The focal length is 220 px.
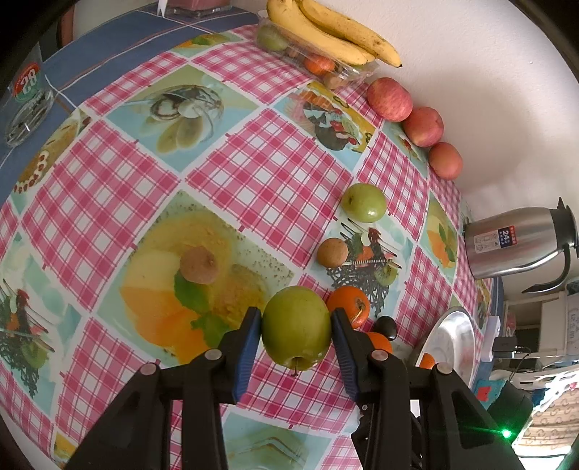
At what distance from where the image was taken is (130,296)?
0.124m

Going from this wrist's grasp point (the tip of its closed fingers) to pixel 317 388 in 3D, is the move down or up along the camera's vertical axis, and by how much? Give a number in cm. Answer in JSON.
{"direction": "down", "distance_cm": 8.5}

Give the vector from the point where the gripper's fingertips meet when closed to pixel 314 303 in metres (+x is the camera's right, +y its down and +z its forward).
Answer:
(0.010, -0.011, -0.024)

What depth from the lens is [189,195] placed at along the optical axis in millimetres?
154

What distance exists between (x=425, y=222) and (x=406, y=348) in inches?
7.02

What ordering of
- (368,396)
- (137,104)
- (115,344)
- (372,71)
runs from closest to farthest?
(368,396), (115,344), (137,104), (372,71)

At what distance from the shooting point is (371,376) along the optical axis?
0.067 metres

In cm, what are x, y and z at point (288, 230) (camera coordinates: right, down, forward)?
(-0.4, -2.1, 18.7)

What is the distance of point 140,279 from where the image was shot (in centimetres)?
13.0

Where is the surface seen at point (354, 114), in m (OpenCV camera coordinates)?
(0.086, -0.198, 0.261)

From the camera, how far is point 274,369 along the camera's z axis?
0.160 m

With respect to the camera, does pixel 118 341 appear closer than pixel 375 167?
Yes

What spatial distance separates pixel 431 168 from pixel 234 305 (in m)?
0.415

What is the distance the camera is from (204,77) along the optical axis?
0.173m

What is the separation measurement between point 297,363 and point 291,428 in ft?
0.374

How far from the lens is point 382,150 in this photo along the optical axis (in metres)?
0.267

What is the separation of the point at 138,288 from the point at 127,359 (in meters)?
0.054

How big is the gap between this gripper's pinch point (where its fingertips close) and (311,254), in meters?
0.073

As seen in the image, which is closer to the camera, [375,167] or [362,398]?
[362,398]

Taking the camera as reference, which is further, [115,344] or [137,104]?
[137,104]

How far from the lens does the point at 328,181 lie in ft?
0.709

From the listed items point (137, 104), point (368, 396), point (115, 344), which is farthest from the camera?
point (137, 104)

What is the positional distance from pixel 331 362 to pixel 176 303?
14.0cm

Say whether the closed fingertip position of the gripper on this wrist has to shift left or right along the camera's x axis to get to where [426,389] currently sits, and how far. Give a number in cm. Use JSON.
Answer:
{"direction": "right", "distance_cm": 4.9}

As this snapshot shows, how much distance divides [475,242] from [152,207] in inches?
20.11

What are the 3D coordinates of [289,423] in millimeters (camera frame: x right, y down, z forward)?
(-3, 149, 154)

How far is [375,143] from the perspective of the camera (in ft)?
0.864
